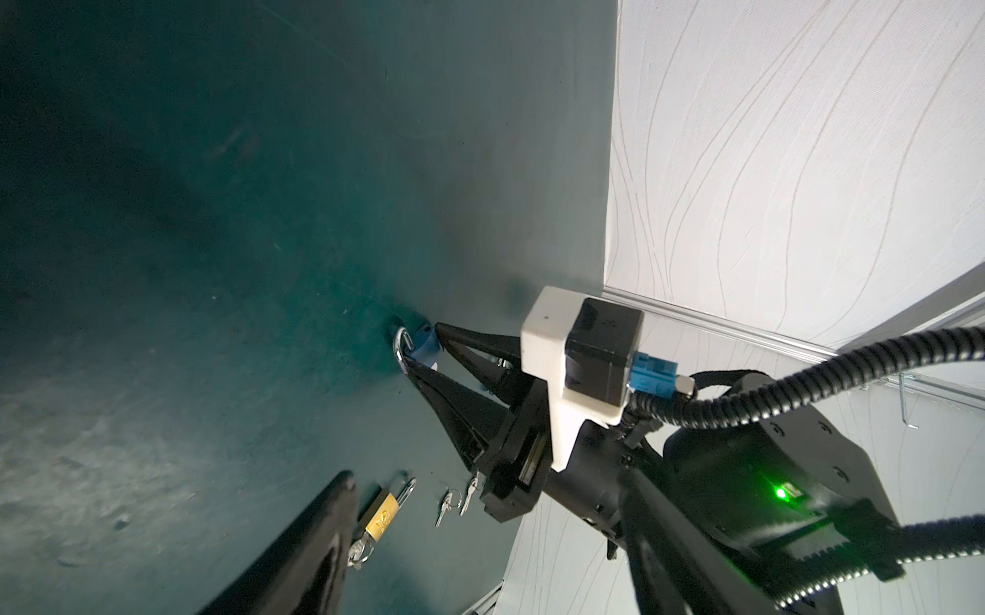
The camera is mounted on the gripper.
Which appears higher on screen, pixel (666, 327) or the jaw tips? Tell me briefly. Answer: Pixel (666, 327) is higher in the frame.
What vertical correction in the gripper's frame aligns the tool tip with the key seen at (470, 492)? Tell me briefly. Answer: You'd move 11.5 inches down.
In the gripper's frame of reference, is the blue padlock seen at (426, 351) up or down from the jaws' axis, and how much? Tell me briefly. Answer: It's 1.8 inches down in the gripper's frame.
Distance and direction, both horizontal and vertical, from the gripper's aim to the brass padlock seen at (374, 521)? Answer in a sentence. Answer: 2.9 inches to the left and 5.7 inches down should do it.
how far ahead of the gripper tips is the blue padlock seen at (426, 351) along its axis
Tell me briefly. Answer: Close to 5.1 inches.
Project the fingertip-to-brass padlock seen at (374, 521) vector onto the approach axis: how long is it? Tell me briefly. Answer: Approximately 3.3 inches.
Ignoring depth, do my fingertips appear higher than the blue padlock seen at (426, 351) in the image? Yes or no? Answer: No.
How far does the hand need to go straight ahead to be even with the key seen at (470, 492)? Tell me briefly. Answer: That'd be 8.2 inches.
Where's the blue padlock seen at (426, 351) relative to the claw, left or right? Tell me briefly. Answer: Confirmed: left.
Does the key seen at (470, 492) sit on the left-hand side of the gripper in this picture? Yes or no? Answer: Yes
